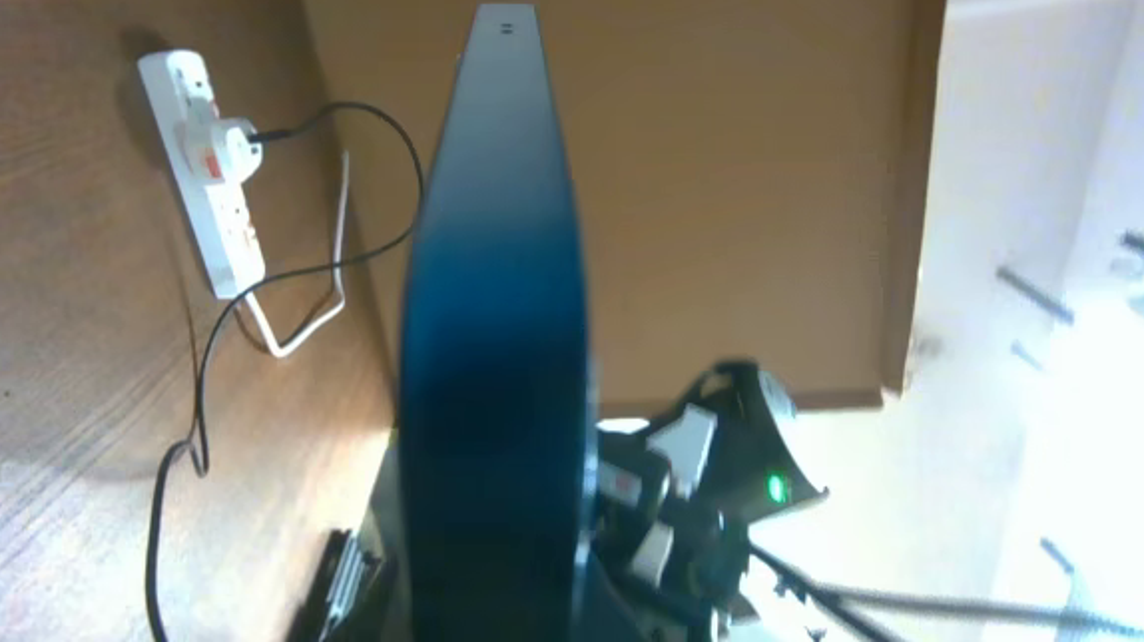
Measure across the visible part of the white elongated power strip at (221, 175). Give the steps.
Physical size ~ 19.9 cm
Opposite edges: (180, 50), (256, 279)
Apparent size = sqrt((256 - 180)**2 + (279 - 50)**2) = 241 px
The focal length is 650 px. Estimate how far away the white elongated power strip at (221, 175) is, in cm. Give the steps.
Distance = focal length * physical size / apparent size = 650 * 19.9 / 241 = 53.7 cm
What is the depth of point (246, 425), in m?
0.59
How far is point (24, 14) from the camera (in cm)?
38.9
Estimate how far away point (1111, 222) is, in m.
2.35
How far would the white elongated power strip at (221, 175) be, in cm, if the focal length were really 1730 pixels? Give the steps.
Distance = focal length * physical size / apparent size = 1730 * 19.9 / 241 = 142.9 cm
